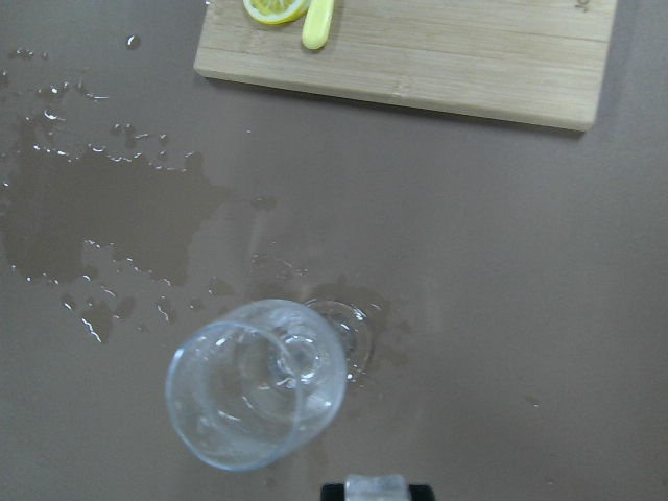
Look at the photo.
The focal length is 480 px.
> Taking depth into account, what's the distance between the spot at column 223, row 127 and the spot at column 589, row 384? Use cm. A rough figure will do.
36 centimetres
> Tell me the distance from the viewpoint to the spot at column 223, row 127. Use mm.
424 millimetres
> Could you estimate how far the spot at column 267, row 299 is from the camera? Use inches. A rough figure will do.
16 inches
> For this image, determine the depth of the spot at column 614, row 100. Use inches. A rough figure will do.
14 inches
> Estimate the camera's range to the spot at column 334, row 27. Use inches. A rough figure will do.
15 inches
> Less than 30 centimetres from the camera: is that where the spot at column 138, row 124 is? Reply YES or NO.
NO
